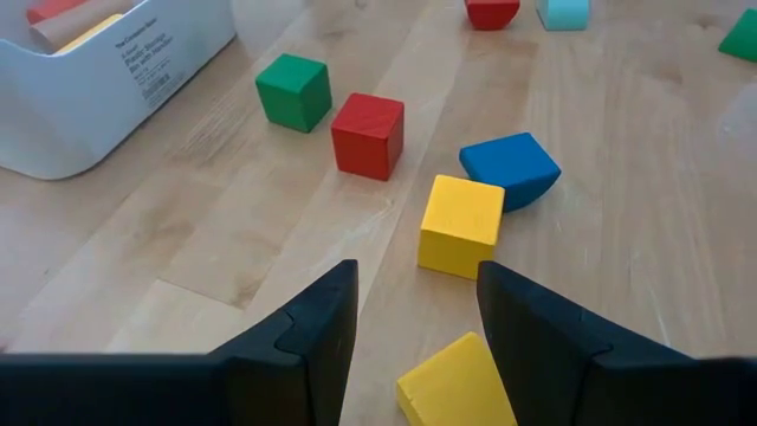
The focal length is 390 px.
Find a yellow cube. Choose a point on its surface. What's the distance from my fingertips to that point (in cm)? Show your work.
Where the fingertips would meet: at (416, 283), depth ≈ 11.0 cm
Yellow cube: at (461, 225), depth ≈ 15.0 cm
Ahead = object depth - fingertip depth = 15.0 - 11.0 = 4.0 cm
Right of the fingertips ≈ 2.1 cm
Down from the fingertips ≈ -1.6 cm
Total distance = √(ahead² + right² + down²) = √(4.0² + 2.1² + (-1.6)²) = 4.8 cm
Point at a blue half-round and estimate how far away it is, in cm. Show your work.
Pixel: (511, 169)
Edges: (486, 140), (537, 198)
Span in pixels = √((537 - 486)² + (198 - 140)²) = 77 px
Actual span ≈ 3.7 cm
Depth = focal length × actual span / span in pixels = 390 × 3.7 / 77 = 18.7 cm
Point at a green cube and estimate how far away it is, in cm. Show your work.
Pixel: (293, 91)
Edges: (287, 55), (301, 131)
Span in pixels = √((301 - 287)² + (131 - 55)²) = 77 px
Actual span ≈ 4.4 cm
Depth = focal length × actual span / span in pixels = 390 × 4.4 / 77 = 22.3 cm
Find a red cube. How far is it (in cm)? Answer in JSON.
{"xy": [368, 134], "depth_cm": 18.2}
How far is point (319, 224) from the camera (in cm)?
18.8
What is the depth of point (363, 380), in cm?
14.4
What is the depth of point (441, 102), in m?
0.242
